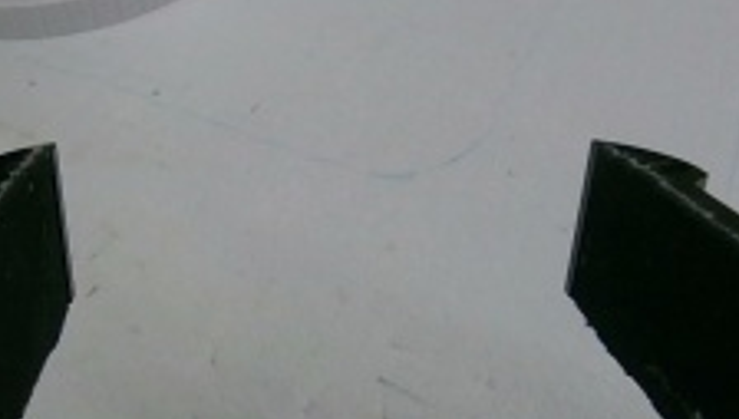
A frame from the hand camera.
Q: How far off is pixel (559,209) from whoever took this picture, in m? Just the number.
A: 0.22
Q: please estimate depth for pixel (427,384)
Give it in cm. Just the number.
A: 18
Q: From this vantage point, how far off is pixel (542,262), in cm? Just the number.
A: 21
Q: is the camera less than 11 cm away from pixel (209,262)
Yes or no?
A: no
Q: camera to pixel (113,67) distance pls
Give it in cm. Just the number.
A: 26
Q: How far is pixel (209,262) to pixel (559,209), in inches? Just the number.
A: 4
